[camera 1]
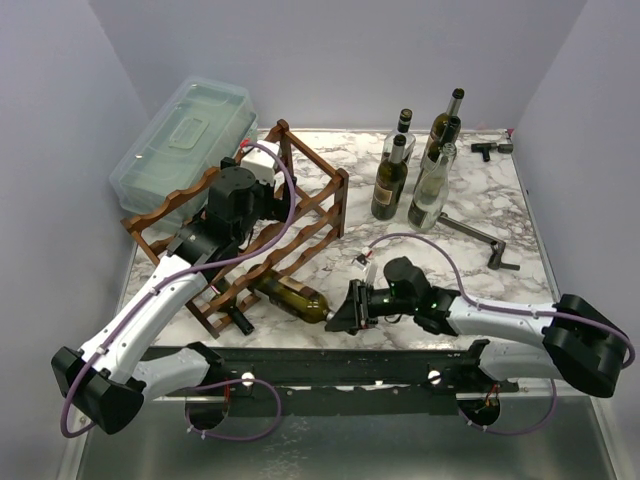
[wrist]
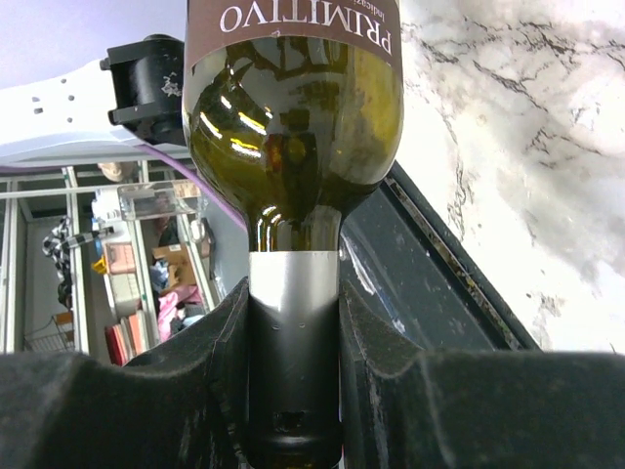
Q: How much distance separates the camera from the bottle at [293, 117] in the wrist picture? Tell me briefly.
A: About 99 millimeters from the camera.
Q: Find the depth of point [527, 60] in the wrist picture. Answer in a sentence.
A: Point [527, 60] in the wrist picture sits about 164 millimeters away.
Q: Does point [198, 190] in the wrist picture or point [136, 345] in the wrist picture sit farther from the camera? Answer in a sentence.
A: Point [136, 345] in the wrist picture is the more distant one.
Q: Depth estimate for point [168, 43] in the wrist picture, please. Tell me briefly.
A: Maybe 321 millimeters.
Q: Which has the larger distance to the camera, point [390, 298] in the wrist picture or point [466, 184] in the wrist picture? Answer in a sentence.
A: Point [390, 298] in the wrist picture is the more distant one.
